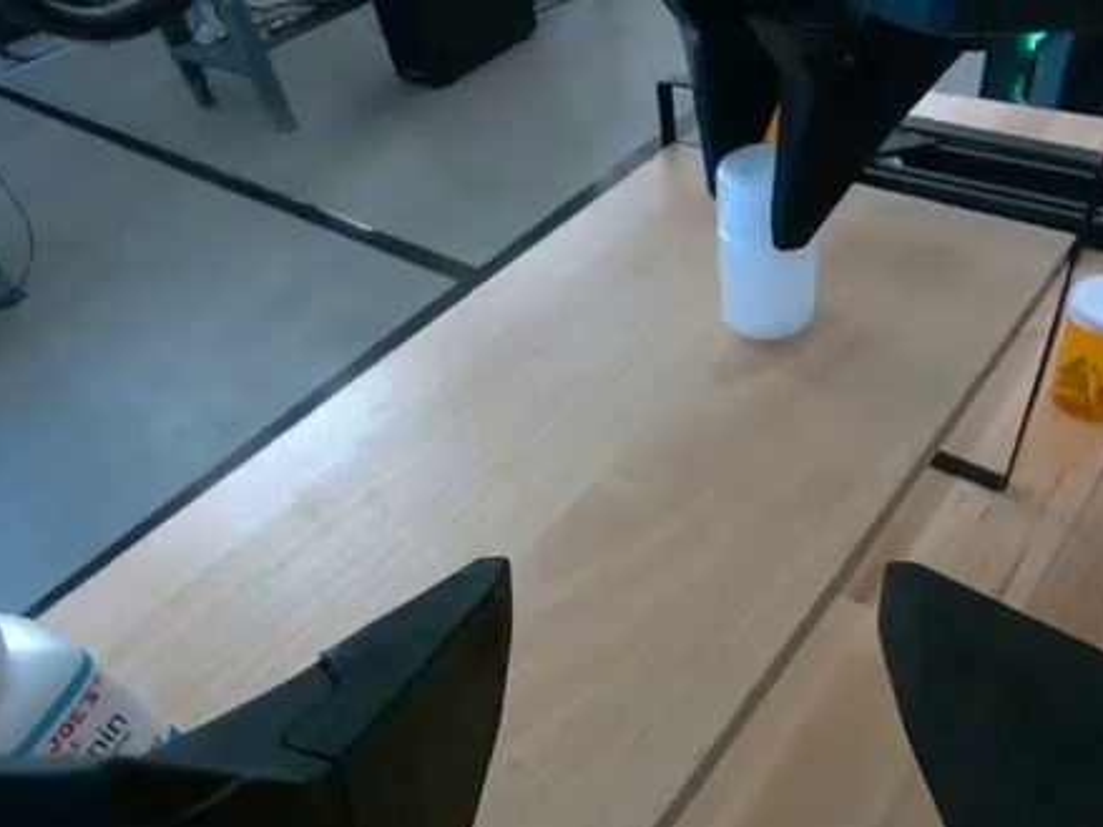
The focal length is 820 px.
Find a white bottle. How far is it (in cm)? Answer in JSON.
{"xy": [770, 277], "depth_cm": 28.0}
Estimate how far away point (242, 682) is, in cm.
22.7
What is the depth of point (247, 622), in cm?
24.0
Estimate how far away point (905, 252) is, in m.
0.323
